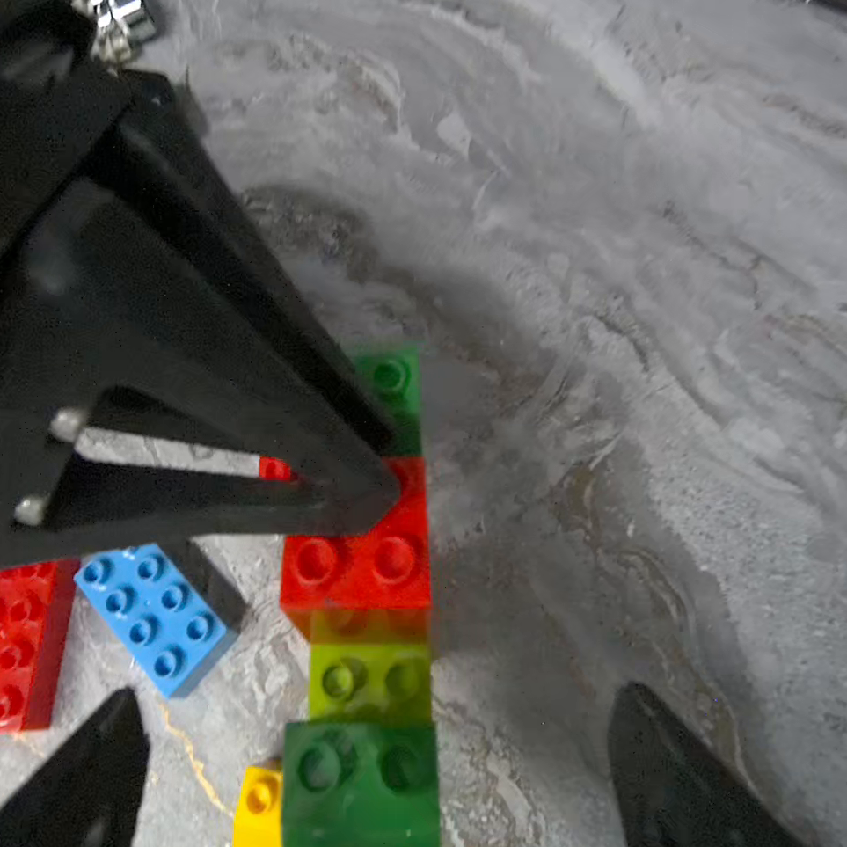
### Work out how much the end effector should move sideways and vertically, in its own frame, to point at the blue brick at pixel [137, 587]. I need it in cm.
10.2 centimeters to the left, 8.9 centimeters down

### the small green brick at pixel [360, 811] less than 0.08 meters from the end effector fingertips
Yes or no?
yes

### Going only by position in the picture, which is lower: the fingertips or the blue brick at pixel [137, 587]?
the fingertips

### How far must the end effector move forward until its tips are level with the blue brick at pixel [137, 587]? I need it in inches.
about 4.7 inches

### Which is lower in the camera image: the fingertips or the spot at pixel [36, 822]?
the spot at pixel [36, 822]

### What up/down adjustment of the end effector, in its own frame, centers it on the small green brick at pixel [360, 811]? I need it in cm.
3.2 centimeters down

